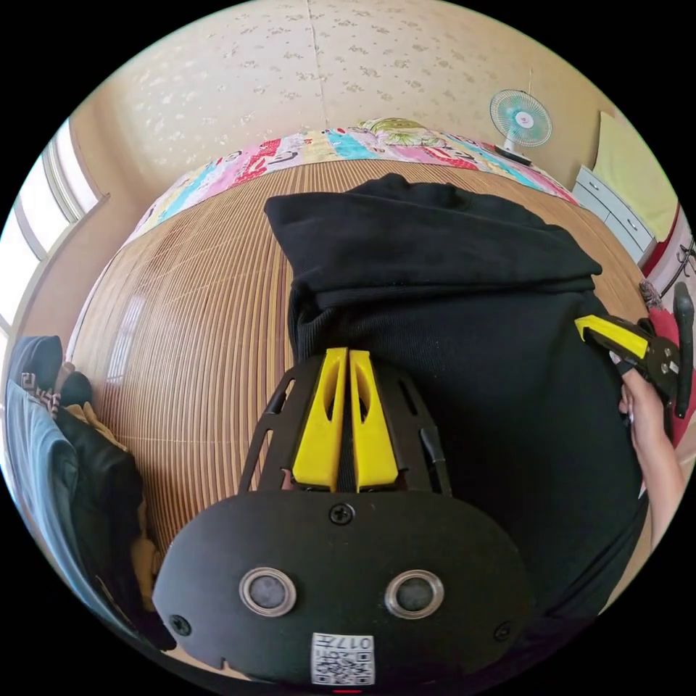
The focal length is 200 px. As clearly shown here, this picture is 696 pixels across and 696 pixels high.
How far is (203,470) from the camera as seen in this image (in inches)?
6.08

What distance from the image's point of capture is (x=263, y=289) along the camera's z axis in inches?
9.79

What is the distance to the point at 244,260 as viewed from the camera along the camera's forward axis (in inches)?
11.01

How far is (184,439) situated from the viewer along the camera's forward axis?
0.551 ft

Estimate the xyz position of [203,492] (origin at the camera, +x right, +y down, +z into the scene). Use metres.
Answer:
(-0.150, 0.138, 0.144)

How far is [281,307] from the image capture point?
0.24 metres

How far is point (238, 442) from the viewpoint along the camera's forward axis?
0.17m

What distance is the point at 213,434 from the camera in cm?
17.1

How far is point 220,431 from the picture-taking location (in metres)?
0.17

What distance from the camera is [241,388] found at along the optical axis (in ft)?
0.63

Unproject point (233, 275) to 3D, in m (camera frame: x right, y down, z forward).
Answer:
(-0.180, -0.120, 0.265)

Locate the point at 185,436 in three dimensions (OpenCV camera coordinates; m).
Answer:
(-0.183, 0.089, 0.170)

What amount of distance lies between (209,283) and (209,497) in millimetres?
296
